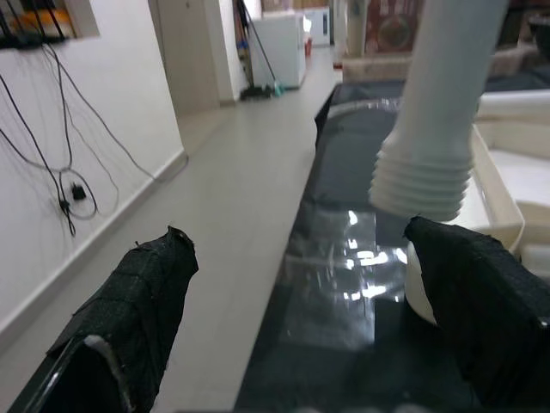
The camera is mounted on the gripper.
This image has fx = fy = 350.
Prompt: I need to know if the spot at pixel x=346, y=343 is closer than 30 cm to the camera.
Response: yes

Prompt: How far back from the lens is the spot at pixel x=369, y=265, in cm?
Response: 26.1 cm

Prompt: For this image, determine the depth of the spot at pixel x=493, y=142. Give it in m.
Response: 0.387 m

